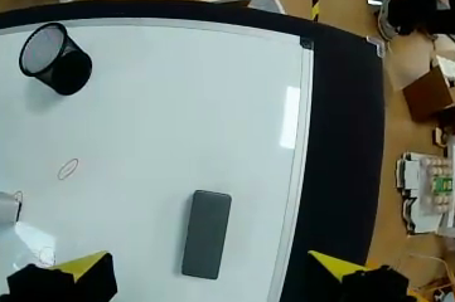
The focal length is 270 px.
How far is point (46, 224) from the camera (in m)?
0.372
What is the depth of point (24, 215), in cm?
37.7
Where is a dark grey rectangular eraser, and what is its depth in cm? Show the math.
Position in the image: (209, 209)
Edges: (186, 231), (224, 237)
Size in pixels = sqrt((224 - 186)^2 + (237 - 231)^2) = 38 px
True size: about 4.7 cm
Distance = focal length * true size / size in pixels = 270 * 4.7 / 38 = 33.4 cm
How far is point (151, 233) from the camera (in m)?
0.361
